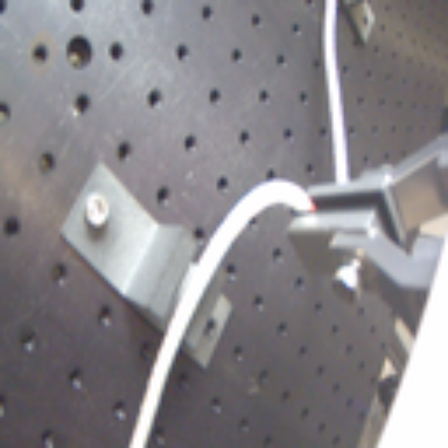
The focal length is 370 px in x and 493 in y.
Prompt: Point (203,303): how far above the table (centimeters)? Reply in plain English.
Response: Point (203,303) is 2.9 centimeters above the table.

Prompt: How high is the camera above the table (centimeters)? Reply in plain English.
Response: The camera is 15.3 centimeters above the table.

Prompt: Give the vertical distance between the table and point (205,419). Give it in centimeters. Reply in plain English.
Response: Relative to the table, the height of point (205,419) is 0.0 centimeters.

